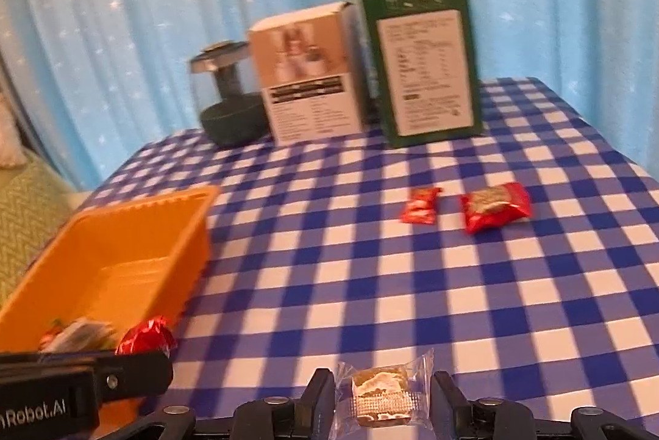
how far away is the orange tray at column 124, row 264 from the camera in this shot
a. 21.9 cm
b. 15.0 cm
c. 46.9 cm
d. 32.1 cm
c. 46.9 cm
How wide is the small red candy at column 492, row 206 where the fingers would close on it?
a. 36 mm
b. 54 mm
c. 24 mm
a. 36 mm
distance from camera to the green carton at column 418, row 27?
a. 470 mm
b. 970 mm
a. 470 mm
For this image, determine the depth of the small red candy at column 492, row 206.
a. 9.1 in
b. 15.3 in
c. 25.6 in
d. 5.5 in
b. 15.3 in
